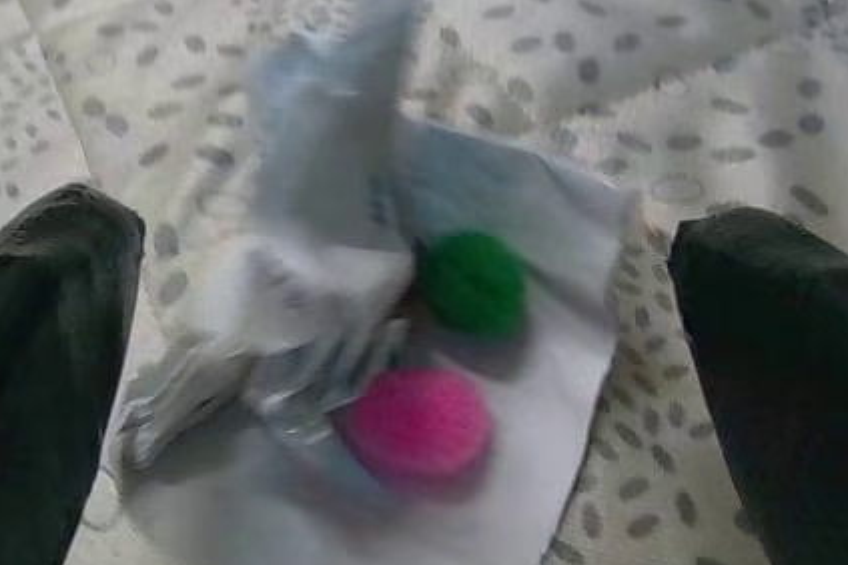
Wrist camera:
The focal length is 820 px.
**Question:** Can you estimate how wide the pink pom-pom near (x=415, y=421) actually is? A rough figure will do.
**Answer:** 2 cm

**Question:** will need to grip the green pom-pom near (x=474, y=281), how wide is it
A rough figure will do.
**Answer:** 2 cm

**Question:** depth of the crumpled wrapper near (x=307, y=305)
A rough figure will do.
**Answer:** 13 cm

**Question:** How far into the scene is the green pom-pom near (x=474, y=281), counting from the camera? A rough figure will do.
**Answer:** 14 cm

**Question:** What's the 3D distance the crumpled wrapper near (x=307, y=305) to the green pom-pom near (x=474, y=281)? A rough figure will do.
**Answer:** 3 cm

